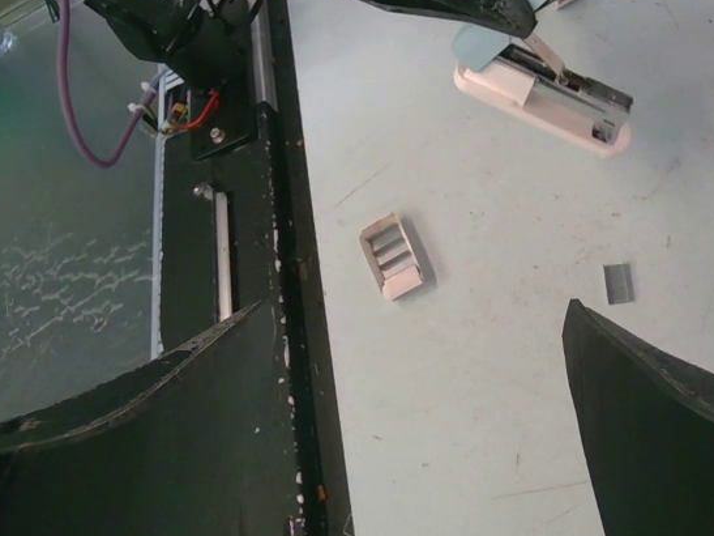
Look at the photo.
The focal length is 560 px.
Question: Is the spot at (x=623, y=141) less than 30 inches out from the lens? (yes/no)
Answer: yes

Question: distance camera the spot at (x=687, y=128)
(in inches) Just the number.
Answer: 13.8

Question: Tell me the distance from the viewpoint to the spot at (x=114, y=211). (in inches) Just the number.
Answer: 22.9

